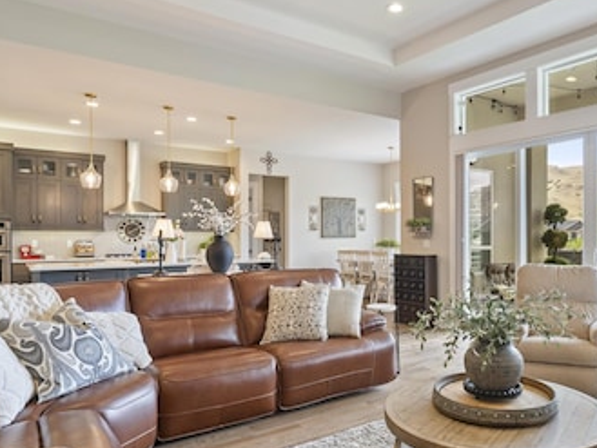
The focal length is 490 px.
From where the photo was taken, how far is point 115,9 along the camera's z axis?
4.86 meters

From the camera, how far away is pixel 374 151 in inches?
394

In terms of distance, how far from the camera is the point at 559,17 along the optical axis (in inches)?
169

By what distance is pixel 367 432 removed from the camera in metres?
2.96

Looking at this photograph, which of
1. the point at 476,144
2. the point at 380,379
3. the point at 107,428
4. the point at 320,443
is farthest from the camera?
the point at 476,144

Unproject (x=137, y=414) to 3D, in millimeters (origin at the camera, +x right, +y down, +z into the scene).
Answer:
(-819, 1015, 2728)

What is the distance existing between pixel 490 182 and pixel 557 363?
322 centimetres

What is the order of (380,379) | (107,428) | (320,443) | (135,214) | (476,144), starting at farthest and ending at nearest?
(135,214), (476,144), (380,379), (320,443), (107,428)

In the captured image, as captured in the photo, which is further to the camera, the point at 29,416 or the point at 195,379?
the point at 195,379

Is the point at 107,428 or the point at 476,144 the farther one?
the point at 476,144

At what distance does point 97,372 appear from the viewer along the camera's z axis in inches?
112

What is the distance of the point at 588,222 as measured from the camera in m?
4.53

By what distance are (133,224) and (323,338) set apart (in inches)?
243

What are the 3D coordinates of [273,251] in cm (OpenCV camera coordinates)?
(-44, 61, 1079)

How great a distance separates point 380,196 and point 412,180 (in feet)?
16.5

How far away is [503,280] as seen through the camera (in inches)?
225

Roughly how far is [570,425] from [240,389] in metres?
2.03

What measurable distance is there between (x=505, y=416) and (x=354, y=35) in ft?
15.2

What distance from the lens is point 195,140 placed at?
9339 millimetres

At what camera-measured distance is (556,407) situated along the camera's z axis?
1974 millimetres

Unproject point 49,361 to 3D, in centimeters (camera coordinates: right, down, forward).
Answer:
(-120, 70, 267)

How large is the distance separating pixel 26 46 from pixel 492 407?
4.88 metres
